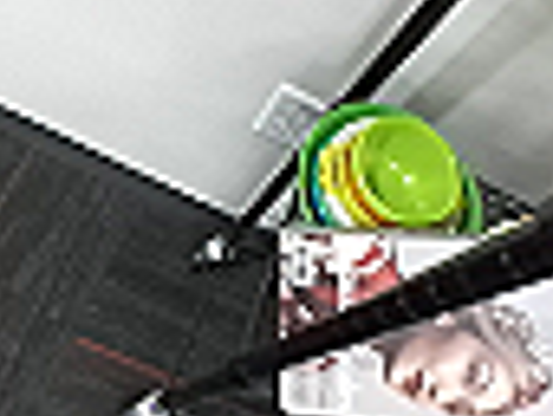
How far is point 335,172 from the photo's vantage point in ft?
1.82

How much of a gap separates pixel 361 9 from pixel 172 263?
2.336ft

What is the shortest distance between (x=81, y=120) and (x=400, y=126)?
601mm

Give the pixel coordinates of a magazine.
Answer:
(452, 347)

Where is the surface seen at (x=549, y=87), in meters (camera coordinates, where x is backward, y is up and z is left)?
(-0.596, 0.116, -0.266)

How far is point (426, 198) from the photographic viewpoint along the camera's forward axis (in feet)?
1.87

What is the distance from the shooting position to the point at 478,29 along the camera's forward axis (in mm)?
573

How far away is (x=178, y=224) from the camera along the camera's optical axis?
1211mm

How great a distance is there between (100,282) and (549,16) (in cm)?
86.5

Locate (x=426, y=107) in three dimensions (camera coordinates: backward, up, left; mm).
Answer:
(-671, 111, -165)

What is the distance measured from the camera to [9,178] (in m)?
1.11

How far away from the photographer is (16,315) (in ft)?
3.35

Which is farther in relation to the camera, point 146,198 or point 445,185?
point 146,198

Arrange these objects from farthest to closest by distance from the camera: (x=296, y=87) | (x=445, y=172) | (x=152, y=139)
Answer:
(x=152, y=139) > (x=296, y=87) > (x=445, y=172)

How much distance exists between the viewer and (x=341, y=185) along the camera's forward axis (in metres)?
0.55

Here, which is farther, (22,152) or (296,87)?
(22,152)

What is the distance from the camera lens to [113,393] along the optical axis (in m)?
1.03

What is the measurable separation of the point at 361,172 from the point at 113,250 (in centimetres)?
71.1
